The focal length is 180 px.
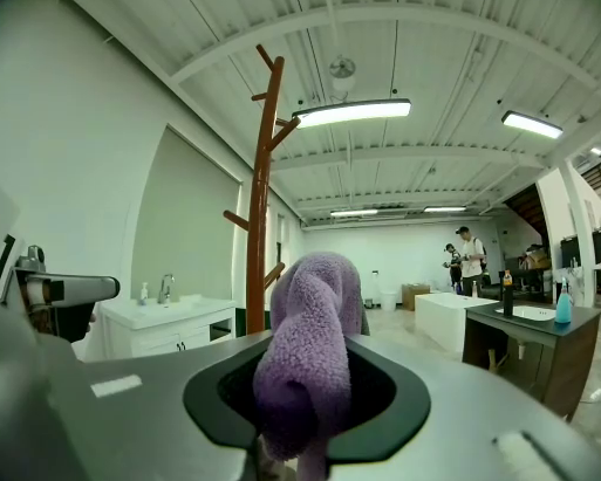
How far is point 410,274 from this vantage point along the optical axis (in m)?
4.081

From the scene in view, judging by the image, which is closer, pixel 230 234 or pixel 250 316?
pixel 250 316

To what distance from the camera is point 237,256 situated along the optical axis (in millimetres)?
2530

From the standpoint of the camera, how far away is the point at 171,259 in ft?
4.866

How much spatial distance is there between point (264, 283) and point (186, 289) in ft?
5.837

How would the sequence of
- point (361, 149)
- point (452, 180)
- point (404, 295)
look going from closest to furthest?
point (361, 149)
point (452, 180)
point (404, 295)

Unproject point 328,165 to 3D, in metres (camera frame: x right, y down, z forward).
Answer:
(0.424, -1.159, 2.583)

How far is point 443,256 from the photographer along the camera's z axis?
151.05 inches

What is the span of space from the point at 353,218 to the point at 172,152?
4107 millimetres

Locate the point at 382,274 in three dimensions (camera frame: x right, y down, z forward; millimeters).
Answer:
(2155, 893, 4308)

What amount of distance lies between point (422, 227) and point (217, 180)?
476.5 cm

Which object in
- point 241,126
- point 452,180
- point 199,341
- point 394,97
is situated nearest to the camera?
point 199,341

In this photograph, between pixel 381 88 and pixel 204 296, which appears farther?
pixel 204 296

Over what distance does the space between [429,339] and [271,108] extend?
3025 millimetres

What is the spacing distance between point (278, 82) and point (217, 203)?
2115 millimetres

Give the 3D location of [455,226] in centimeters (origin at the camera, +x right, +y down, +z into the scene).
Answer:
(417.6, -41.0, 379.8)

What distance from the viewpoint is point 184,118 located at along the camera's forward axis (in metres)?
1.509

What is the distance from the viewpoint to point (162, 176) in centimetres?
139.0

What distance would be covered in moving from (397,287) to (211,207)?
4536mm

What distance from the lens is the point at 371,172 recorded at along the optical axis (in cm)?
296.9

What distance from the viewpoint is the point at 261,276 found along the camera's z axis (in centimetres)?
29.4

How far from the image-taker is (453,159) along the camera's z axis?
224.7 centimetres

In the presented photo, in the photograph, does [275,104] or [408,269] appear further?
[408,269]
